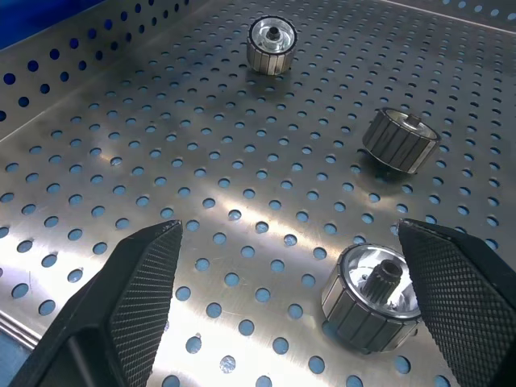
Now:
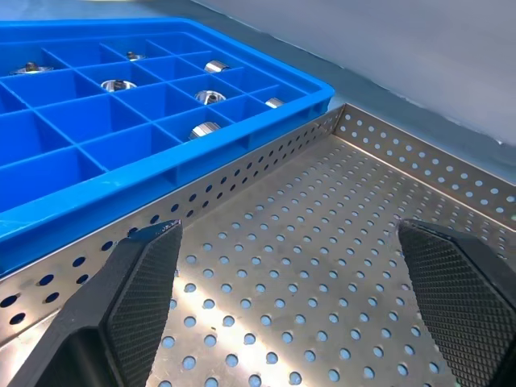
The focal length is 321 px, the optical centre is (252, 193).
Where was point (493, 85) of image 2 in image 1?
out of view
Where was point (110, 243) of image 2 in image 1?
[36, 63]
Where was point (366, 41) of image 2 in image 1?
out of view
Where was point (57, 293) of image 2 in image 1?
[5, 113]
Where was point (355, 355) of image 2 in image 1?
[281, 119]
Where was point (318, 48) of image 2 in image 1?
out of view
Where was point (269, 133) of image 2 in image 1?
out of view
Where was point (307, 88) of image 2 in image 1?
out of view
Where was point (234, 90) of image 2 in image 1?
out of view
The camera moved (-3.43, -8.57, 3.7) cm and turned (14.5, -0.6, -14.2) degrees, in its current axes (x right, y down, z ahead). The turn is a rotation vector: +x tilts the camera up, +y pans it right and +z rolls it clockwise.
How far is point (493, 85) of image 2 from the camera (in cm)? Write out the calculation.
Same point in image 1: out of view, so can't triangulate
Depth by eye ≈ 47.6 cm
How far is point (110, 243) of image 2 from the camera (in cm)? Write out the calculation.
Same point in image 1: (36, 63)
Lens distortion: small
Without the rotation = (36, 63) rotated by (-14.5, 0.6, 14.2) degrees = (84, 107)
Parallax in y = 107 − 243 = -136 px
Pixels from centre = 107 − 193 = -86 px
Depth = (focal length × move down − pixels from centre × move ahead) ÷ parallax = (321 × (-8.57) − (-86) × 3.7) ÷ (-136) = (-2750.97 − (-318.2)) ÷ (-136) = -2432.77 ÷ (-136) = 17.9 cm
